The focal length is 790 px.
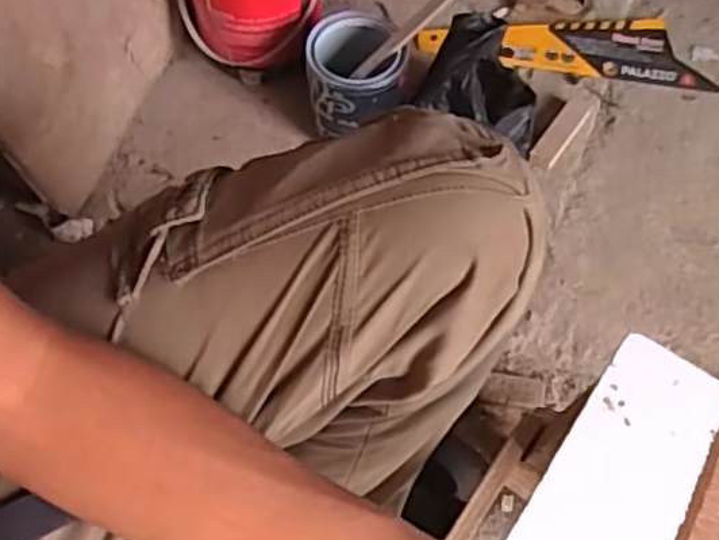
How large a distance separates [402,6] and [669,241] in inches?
17.67

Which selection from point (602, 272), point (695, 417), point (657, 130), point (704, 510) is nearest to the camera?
point (704, 510)

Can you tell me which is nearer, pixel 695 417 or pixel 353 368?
pixel 353 368

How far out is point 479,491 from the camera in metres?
0.708

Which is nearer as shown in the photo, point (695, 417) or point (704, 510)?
point (704, 510)

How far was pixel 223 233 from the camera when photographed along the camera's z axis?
401mm

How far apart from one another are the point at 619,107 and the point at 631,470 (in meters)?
0.552

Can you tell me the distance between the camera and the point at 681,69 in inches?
38.53

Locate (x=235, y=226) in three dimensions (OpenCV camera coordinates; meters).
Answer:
(-0.062, -0.022, 0.400)

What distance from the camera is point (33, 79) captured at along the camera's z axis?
0.775 m

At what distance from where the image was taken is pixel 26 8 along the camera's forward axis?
29.04 inches

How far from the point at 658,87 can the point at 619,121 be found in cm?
7.3

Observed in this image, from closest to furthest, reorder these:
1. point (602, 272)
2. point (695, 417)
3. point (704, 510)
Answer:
point (704, 510)
point (695, 417)
point (602, 272)

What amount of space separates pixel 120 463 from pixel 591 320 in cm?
58.9

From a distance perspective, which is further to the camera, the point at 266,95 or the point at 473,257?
the point at 266,95

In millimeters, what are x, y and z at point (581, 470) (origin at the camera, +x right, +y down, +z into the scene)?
(153, 137, 544)

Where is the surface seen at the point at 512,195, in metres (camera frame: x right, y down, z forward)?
(0.075, -0.036, 0.388)

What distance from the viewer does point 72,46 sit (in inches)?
32.05

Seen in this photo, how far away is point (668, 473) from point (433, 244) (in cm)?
28.0

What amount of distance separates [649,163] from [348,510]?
689 mm

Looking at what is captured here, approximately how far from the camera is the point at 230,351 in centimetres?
41.0

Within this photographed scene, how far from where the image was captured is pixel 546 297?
0.849m

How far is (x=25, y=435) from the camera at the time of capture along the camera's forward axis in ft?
1.181
